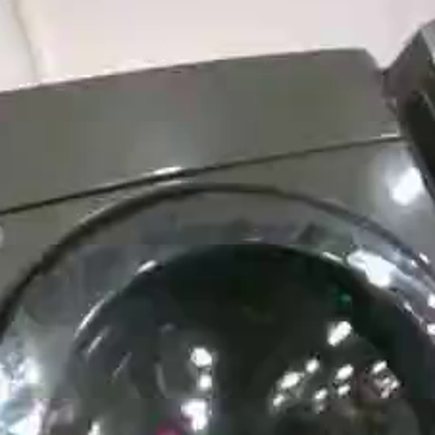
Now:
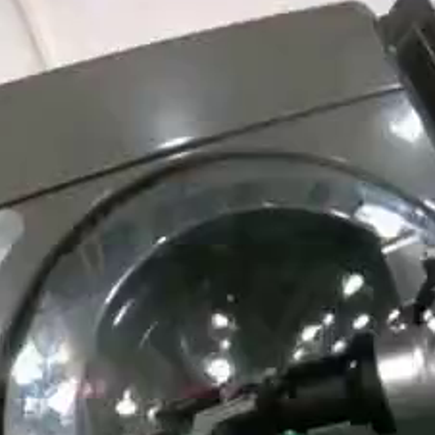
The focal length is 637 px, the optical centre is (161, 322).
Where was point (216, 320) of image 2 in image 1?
[198, 356]
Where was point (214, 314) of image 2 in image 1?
[196, 350]
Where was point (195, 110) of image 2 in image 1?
[191, 140]
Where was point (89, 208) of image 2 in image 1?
[73, 228]
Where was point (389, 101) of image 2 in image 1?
[387, 149]
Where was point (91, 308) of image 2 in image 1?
[66, 332]
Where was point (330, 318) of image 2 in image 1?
[314, 365]
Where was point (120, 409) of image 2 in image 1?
out of view
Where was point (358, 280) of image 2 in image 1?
[346, 326]
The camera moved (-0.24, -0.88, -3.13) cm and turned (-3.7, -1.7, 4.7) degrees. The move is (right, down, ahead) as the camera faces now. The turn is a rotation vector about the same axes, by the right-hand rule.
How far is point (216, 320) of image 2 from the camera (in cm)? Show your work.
Same point in image 1: (198, 356)
Lens distortion: small
With the camera's turn undone = (198, 356) rotated by (3.7, 1.7, -4.7) degrees = (218, 311)
Shift in y = 311 - 320 = -9 px, too small to triangulate
Depth: about 62.3 cm
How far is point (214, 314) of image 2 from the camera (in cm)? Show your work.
Same point in image 1: (196, 350)
Lens distortion: small
With the camera's turn undone = (196, 350) rotated by (3.7, 1.7, -4.7) degrees = (215, 305)
Shift in y = 305 - 314 = -9 px, too small to triangulate
Depth: about 62.3 cm
